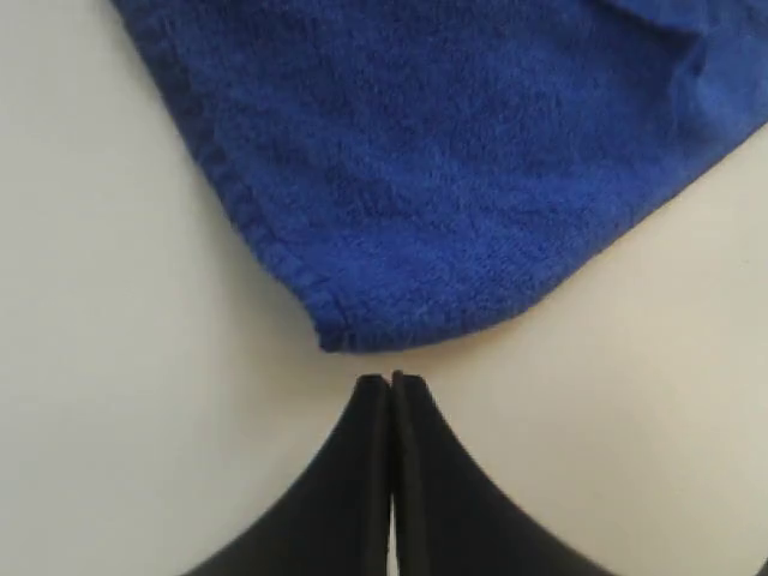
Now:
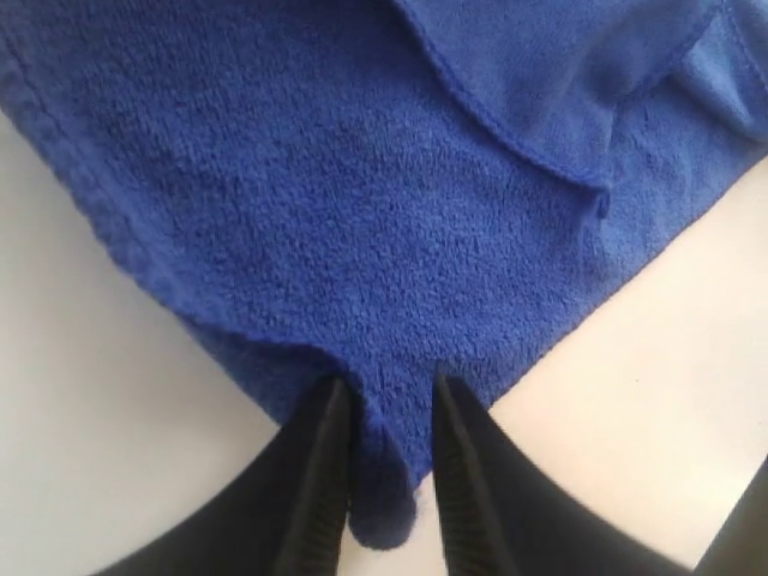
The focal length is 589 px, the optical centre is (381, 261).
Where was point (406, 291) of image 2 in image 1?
[486, 145]
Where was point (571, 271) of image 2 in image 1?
[666, 133]
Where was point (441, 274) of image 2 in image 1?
[522, 130]
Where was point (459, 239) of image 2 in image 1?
[539, 93]
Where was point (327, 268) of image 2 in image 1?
[405, 117]
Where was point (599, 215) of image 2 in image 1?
[694, 70]
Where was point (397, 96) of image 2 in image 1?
out of view
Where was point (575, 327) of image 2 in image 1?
[675, 194]
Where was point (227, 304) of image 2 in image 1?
[314, 148]
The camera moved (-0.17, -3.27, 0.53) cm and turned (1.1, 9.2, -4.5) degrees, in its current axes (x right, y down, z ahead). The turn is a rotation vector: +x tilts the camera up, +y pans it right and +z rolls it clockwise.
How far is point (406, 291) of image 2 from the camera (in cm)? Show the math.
Match in image 1: (486, 145)
Lens distortion: small
Without the rotation = (486, 145) rotated by (-1.1, -9.2, 4.5) degrees = (398, 163)
Disparity in y = 163 - 291 = -128 px
Pixels from centre = 163 - 261 = -98 px
Depth = (focal length * move down - pixels from centre * move ahead) / disparity = (589 * (-3.27) - (-98) * 0.53) / (-128) = (-1926.03 - (-51.94)) / (-128) = -1874.09 / (-128) = 14.6 cm
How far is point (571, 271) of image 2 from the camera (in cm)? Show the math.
Match in image 1: (666, 133)
Lens distortion: small
Without the rotation = (666, 133) rotated by (-1.1, -9.2, 4.5) degrees = (564, 170)
Disparity in y = 170 - 271 = -101 px
Pixels from centre = 170 - 261 = -91 px
Depth = (focal length * move down - pixels from centre * move ahead) / disparity = (589 * (-3.27) - (-91) * 0.53) / (-101) = (-1926.03 - (-48.23)) / (-101) = -1877.8 / (-101) = 18.6 cm
